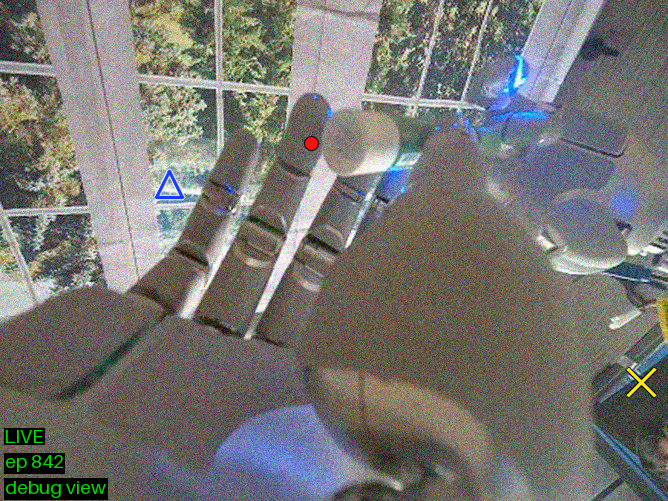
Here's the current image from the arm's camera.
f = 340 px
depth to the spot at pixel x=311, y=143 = 0.12 metres
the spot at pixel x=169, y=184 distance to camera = 0.57 metres
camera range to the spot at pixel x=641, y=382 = 1.57 metres
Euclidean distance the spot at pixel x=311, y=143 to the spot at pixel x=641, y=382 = 2.06 metres
